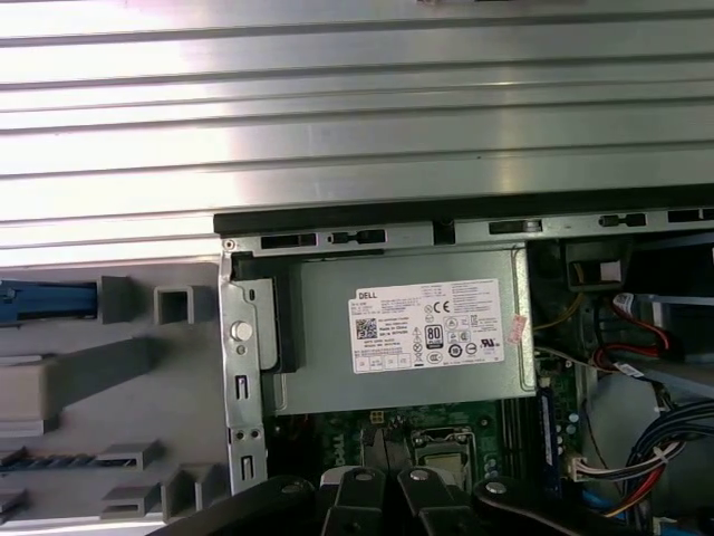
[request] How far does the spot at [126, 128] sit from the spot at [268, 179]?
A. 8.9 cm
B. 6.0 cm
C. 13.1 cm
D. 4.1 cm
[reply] C. 13.1 cm
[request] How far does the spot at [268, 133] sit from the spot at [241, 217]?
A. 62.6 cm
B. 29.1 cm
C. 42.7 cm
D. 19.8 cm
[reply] D. 19.8 cm
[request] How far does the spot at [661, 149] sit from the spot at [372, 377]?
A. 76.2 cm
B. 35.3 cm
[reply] B. 35.3 cm
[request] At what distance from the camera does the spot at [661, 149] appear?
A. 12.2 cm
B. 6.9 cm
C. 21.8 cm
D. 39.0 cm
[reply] D. 39.0 cm
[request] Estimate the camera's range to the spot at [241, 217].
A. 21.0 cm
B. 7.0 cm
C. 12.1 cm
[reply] A. 21.0 cm
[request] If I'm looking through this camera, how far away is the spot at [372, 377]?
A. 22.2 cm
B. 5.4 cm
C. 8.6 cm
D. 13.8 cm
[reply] A. 22.2 cm
